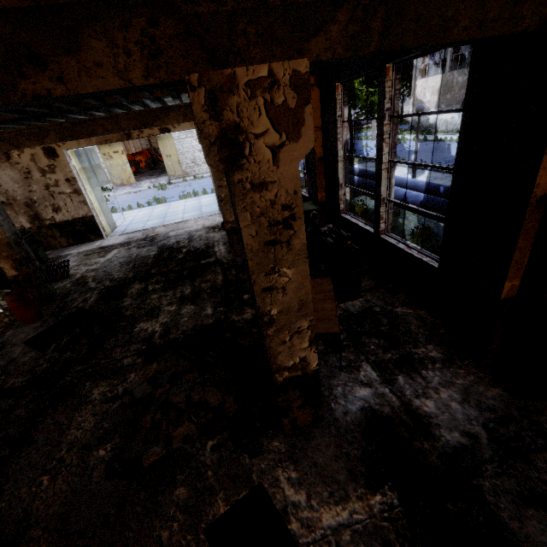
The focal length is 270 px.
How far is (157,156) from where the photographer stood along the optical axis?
166 ft

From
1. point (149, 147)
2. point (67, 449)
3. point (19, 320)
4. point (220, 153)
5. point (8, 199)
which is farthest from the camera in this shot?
point (149, 147)

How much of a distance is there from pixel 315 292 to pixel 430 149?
2261 centimetres

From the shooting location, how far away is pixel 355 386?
4086 mm

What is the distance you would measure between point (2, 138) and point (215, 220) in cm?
759

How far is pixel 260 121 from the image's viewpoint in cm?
193

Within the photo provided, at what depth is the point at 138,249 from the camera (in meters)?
11.0

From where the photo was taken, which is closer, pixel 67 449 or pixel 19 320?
pixel 67 449

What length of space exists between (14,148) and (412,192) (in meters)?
10.3

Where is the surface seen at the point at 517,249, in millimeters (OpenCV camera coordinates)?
(2812, -281, 3152)

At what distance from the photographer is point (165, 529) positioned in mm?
2928

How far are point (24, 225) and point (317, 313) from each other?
14008 mm

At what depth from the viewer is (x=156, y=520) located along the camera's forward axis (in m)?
3.00

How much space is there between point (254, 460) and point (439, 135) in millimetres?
34675

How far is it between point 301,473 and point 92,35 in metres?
4.27

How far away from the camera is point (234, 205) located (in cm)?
227

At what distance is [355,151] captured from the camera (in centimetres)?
2595

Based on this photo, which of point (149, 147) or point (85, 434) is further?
point (149, 147)

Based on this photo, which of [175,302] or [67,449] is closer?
[67,449]

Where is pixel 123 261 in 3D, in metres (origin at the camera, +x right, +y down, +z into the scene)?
(-5.48, -0.42, 9.99)

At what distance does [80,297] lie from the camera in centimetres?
803

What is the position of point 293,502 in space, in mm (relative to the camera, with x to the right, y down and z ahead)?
(218, 2486, 2963)

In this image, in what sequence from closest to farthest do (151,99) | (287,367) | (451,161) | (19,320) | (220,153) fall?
(220,153)
(287,367)
(151,99)
(19,320)
(451,161)
